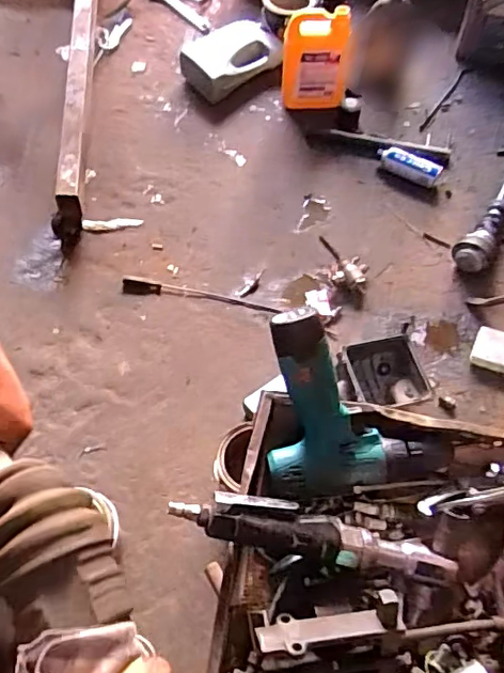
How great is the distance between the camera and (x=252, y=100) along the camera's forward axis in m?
1.889

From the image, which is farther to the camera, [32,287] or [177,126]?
[177,126]

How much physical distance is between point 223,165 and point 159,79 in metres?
0.442

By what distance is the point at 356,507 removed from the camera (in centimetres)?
59.7

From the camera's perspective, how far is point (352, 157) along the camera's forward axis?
1.785m

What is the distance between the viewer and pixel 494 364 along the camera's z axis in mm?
1432

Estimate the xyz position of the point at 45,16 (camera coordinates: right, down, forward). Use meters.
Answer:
(-0.718, -1.109, 2.083)

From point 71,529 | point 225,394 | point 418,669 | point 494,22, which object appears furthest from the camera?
point 494,22

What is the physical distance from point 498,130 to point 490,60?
240mm

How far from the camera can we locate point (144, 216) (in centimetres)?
170.7

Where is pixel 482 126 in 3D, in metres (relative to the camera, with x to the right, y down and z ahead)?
(0.669, -0.610, 1.784)

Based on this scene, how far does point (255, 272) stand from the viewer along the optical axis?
5.284 ft

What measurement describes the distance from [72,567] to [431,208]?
153.7cm

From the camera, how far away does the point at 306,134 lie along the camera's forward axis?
1829mm

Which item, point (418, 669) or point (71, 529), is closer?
point (71, 529)

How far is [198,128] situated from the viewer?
1.831m

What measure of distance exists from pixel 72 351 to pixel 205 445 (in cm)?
41.6

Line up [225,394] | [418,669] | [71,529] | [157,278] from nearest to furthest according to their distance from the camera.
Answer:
1. [71,529]
2. [418,669]
3. [225,394]
4. [157,278]

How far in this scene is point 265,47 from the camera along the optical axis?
1873 millimetres

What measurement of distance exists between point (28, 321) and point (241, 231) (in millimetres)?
631

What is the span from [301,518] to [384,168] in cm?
137.9

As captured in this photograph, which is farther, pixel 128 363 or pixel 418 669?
pixel 128 363

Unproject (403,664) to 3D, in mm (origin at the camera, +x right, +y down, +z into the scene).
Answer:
(137, 299, 537)
